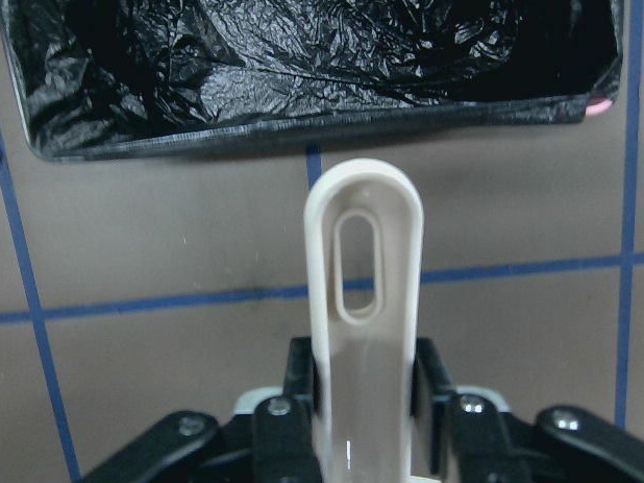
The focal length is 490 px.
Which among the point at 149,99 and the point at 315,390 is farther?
the point at 149,99

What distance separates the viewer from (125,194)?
37.4cm

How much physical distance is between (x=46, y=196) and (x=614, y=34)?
390mm

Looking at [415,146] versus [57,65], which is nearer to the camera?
[57,65]

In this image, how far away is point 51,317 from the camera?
39.6 centimetres

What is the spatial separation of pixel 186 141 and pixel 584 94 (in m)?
0.22

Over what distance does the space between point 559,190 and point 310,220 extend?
30.5 cm

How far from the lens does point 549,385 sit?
0.41 metres

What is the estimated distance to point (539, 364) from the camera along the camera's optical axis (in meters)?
0.40

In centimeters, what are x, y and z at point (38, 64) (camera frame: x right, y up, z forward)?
(-15.4, 9.6, 26.4)

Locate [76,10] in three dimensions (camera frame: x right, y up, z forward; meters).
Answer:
(-0.140, 0.131, 0.278)

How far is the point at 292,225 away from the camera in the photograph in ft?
1.24

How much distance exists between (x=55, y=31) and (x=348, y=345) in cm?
24.2

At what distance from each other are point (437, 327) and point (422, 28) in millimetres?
225

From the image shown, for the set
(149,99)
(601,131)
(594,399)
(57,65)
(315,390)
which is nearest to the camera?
(315,390)

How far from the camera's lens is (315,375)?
142mm

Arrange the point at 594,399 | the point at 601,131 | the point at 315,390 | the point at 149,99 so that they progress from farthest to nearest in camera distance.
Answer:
the point at 594,399
the point at 601,131
the point at 149,99
the point at 315,390

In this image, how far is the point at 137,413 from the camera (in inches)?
16.32

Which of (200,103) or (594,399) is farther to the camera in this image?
(594,399)

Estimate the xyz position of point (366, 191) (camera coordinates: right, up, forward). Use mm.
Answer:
(12, 14, 133)

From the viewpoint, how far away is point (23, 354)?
0.40 metres

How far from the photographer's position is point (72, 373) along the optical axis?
40.7 cm

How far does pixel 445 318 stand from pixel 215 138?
0.23 meters
